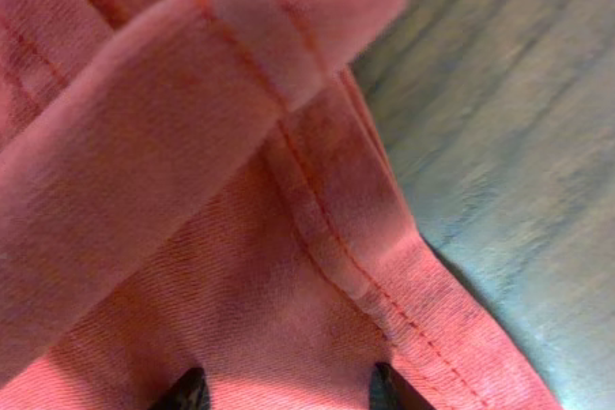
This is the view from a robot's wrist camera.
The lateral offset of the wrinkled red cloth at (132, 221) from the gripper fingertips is 0.027 meters left.
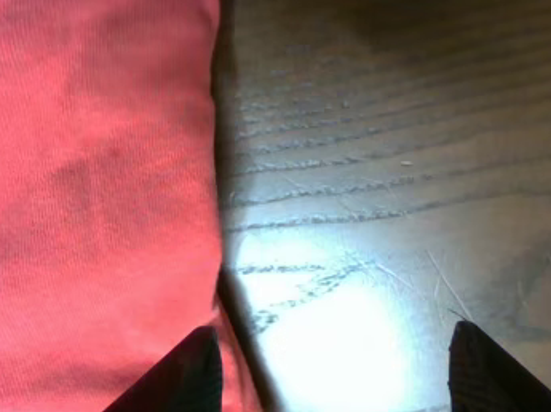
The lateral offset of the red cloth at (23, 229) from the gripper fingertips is 0.094 meters left.
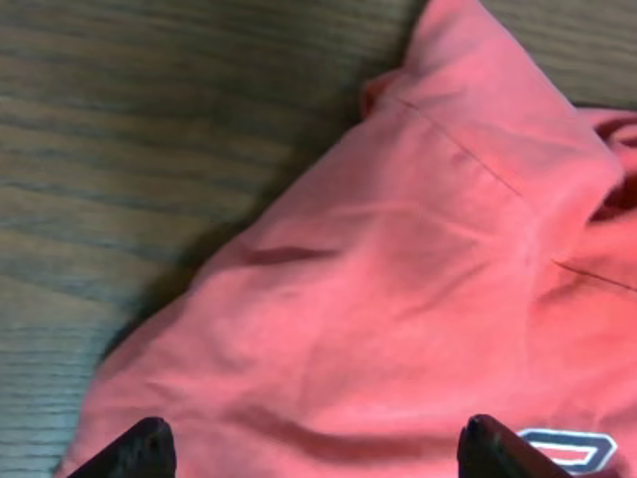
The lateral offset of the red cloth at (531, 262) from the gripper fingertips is 0.072 meters right.
